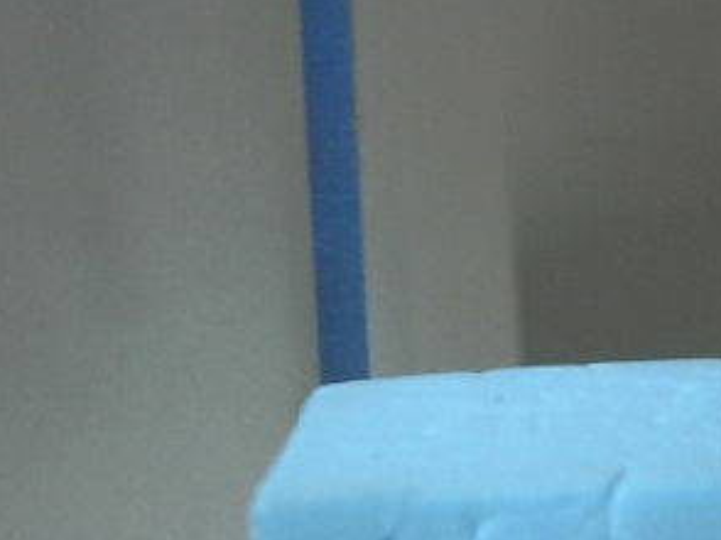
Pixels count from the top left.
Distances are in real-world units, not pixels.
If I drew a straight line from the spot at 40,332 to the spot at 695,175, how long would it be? 0.131 meters
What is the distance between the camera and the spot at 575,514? 0.104 meters
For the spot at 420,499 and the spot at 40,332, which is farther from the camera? the spot at 40,332
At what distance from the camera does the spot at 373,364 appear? 0.220 meters
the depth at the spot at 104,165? 0.227 meters
